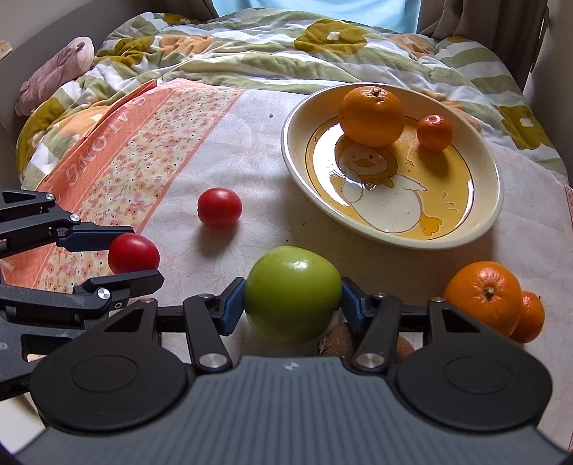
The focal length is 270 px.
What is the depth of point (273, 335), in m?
0.120
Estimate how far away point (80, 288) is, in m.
0.102
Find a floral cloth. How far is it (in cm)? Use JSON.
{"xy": [118, 157], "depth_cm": 26.5}
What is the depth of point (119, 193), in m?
0.234
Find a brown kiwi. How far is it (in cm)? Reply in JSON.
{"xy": [336, 341], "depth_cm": 11.4}
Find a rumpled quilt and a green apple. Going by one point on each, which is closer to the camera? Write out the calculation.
Rumpled quilt: at (250, 49), depth ≈ 78.7 cm
Green apple: at (292, 293), depth ≈ 11.4 cm
Comparison: 11.4 < 78.7
Closer to the camera: green apple
